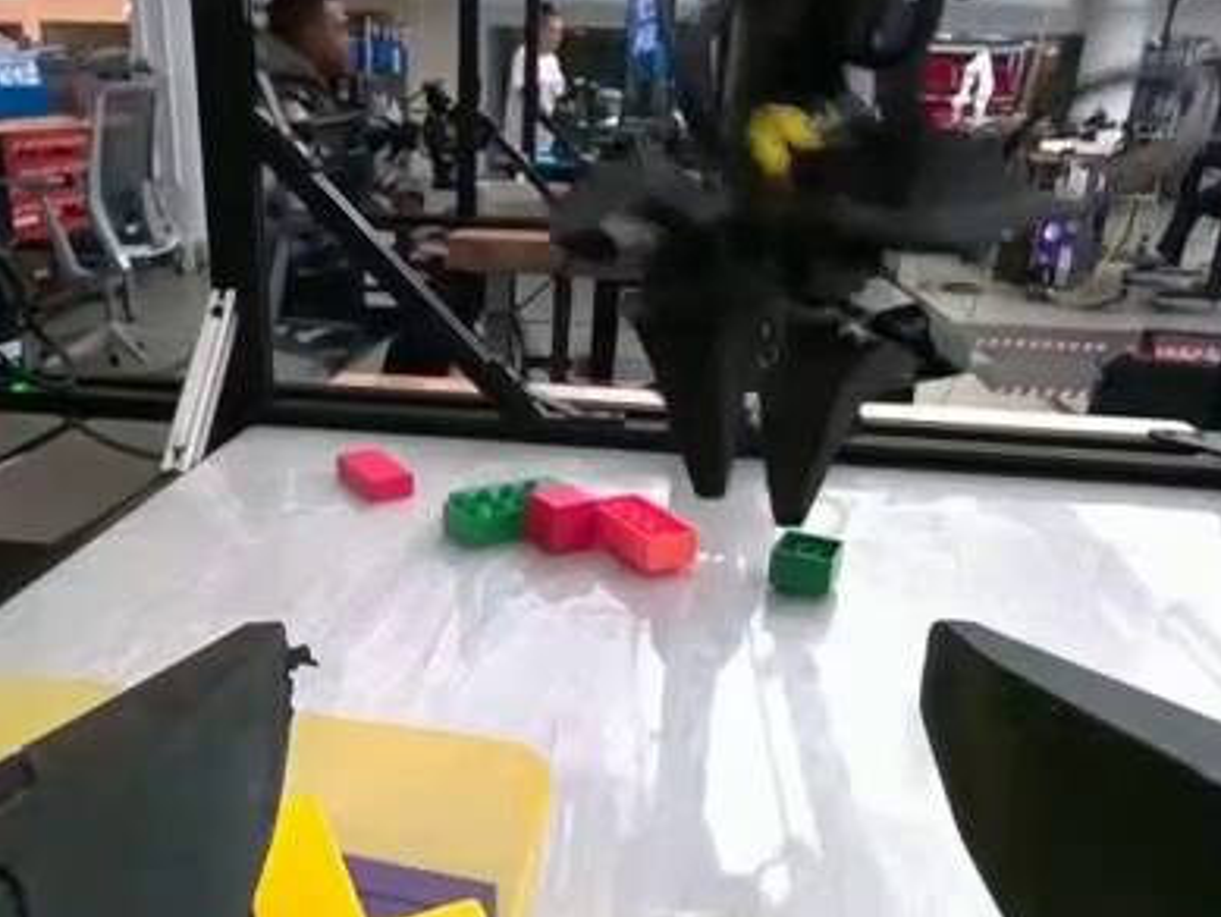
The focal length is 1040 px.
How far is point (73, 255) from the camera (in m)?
3.646
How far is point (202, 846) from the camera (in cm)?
8.6
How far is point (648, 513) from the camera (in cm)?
59.1
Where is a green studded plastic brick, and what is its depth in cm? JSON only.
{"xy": [801, 554], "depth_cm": 54.9}
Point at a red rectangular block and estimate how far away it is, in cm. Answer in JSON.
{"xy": [657, 541], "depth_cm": 56.3}
